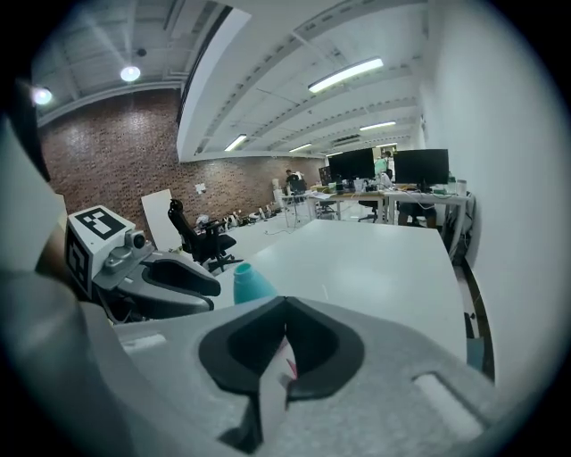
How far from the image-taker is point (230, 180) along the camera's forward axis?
4.286 metres

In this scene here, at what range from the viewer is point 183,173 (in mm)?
3209

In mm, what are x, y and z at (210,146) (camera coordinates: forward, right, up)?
(3476, -2401, 2561)

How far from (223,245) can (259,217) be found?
2828 millimetres

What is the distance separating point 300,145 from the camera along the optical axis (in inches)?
193.60

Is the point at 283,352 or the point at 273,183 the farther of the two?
the point at 273,183

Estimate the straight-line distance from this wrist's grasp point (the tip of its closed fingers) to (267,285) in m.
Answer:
0.073

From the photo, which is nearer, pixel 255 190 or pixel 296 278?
pixel 296 278

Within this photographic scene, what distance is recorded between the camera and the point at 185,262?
6.33 inches

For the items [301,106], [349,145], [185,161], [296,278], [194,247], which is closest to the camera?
[296,278]

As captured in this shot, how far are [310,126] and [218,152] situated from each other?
3.171 metres

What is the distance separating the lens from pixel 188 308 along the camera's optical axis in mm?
92

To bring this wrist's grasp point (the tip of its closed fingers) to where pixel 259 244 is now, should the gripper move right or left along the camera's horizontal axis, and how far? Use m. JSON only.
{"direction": "left", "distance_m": 0.517}

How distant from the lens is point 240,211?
4.673 meters

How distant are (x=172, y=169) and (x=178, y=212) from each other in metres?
3.054

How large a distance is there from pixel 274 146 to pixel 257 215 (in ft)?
9.349

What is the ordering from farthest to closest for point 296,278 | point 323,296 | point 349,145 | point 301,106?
point 349,145 > point 301,106 > point 296,278 > point 323,296

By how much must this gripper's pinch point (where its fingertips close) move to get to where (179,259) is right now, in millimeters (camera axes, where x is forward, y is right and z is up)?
(52, -145, 10)

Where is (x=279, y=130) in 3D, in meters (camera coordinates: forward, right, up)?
(3.743, -0.240, 3.142)

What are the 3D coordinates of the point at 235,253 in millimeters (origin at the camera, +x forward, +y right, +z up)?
(2262, -901, -424)

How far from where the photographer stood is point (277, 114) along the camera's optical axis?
2.784 meters

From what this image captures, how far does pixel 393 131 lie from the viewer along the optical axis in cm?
387.4

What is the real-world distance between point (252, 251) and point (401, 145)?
23.404 ft

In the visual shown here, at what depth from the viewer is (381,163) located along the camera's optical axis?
1.941 m

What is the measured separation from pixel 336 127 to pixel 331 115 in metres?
0.865

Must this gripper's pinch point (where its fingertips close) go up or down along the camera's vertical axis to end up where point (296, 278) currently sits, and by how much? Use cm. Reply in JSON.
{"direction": "down", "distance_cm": 7.7}

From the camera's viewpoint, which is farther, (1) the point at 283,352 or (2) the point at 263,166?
(2) the point at 263,166
